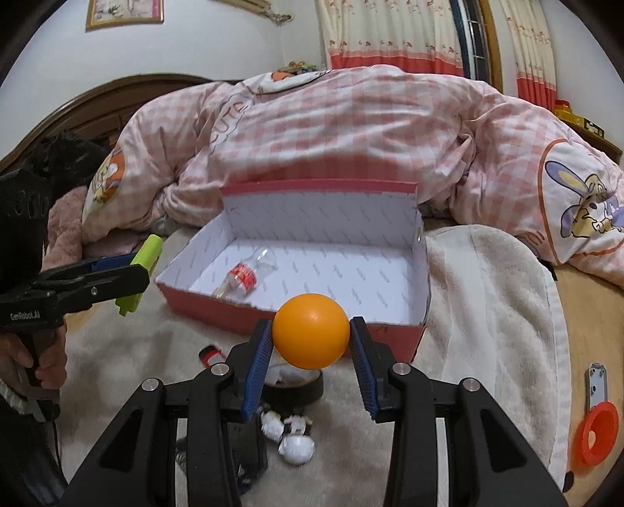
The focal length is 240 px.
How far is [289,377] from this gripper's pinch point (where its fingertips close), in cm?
5.7

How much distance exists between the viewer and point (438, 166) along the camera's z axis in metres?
0.276

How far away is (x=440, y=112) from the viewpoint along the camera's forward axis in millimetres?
256

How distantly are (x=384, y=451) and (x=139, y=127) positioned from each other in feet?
2.147

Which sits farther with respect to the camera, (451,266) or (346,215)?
(346,215)

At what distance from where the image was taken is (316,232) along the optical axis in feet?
1.083

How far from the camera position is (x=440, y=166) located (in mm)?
278

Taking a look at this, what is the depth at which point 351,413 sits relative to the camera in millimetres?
149

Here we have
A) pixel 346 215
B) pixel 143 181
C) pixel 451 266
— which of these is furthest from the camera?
pixel 143 181

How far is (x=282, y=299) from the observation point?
0.256 meters

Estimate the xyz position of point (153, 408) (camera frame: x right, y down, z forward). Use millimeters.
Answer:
(-50, 46, 52)

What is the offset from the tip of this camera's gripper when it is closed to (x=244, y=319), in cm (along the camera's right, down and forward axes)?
(-6.2, 1.5, 7.4)

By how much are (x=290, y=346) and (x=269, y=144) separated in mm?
291

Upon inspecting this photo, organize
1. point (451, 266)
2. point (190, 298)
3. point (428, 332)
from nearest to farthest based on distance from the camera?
point (428, 332) < point (190, 298) < point (451, 266)

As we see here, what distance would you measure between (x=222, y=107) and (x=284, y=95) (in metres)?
0.123

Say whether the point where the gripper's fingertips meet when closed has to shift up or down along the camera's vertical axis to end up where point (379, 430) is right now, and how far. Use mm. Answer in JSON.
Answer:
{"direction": "down", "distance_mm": 75}

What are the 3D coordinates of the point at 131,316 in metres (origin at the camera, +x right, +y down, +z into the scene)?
(-0.251, 0.076, 0.256)

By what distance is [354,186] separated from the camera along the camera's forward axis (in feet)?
0.878

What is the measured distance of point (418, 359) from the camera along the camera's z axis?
7.03 inches

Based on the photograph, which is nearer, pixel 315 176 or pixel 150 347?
pixel 150 347

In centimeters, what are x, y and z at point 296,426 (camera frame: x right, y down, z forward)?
(-1.0, 11.0, 13.2)

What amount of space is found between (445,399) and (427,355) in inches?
5.25

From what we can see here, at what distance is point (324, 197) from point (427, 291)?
0.175 meters

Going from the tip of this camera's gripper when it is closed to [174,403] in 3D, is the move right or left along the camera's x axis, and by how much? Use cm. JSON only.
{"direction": "left", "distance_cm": 4.8}

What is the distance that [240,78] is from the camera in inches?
58.31

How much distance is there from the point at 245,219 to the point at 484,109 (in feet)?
1.500

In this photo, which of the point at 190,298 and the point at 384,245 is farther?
the point at 384,245
